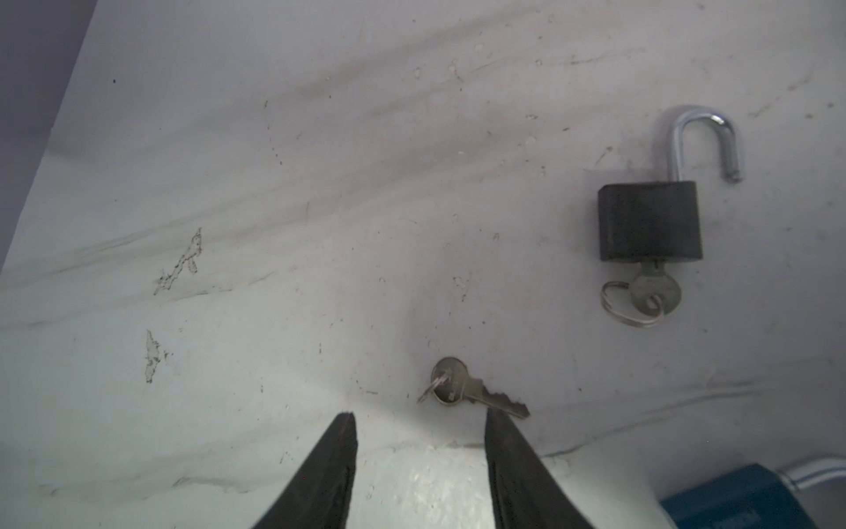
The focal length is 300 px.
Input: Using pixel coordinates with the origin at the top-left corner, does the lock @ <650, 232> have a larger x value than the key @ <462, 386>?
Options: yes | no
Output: yes
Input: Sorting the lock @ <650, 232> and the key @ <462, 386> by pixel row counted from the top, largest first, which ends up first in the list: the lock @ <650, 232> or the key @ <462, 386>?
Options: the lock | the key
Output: the key
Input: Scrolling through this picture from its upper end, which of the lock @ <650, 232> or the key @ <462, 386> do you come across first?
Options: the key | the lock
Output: the lock
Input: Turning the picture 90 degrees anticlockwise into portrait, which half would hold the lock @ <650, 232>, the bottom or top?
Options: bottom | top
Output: top
